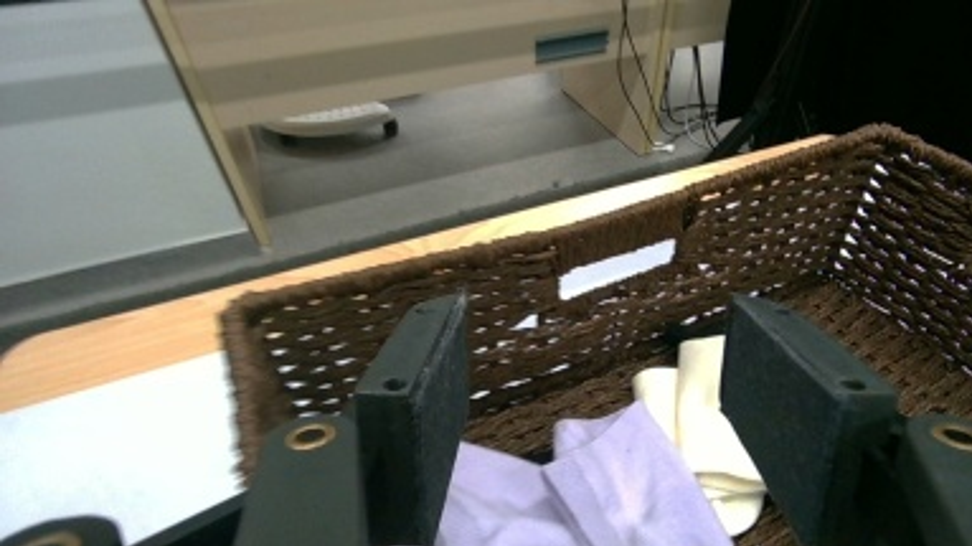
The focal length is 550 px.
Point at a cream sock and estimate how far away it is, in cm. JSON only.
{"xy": [704, 420], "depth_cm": 29.3}
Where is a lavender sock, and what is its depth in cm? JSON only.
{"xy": [597, 506], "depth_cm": 23.8}
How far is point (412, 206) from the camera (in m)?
1.580
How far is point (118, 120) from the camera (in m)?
1.136
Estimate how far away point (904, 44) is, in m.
1.261
